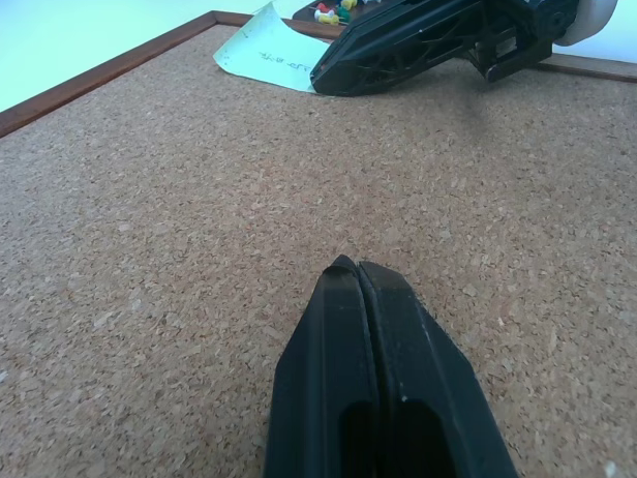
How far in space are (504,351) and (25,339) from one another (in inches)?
4.95

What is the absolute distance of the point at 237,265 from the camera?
124mm

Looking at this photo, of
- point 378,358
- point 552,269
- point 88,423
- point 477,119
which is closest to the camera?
point 378,358

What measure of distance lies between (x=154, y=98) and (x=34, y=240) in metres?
0.103

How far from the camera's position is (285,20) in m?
0.278

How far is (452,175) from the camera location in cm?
15.0

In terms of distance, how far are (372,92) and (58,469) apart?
0.185 metres

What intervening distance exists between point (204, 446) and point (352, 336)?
4.6 cm

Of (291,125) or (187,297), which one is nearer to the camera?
(187,297)

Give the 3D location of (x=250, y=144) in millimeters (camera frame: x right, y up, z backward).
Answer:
(-29, 40, -172)

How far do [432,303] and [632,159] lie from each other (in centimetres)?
10.8

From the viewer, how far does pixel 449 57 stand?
7.28 inches

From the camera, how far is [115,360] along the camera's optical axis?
103 millimetres

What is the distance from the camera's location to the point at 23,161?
17.4cm

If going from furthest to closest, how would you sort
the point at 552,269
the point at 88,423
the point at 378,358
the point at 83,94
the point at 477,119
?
the point at 83,94 > the point at 477,119 > the point at 552,269 > the point at 88,423 > the point at 378,358

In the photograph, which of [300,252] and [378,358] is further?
[300,252]

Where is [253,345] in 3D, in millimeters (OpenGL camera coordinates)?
(-17, -28, -105)

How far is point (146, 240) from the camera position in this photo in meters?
0.134

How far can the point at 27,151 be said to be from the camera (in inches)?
7.05

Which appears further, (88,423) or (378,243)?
(378,243)

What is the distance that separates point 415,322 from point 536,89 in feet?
0.565

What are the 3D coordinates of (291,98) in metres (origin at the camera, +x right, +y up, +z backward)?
(-0.014, 0.069, -0.200)

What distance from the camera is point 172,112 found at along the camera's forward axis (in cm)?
19.7
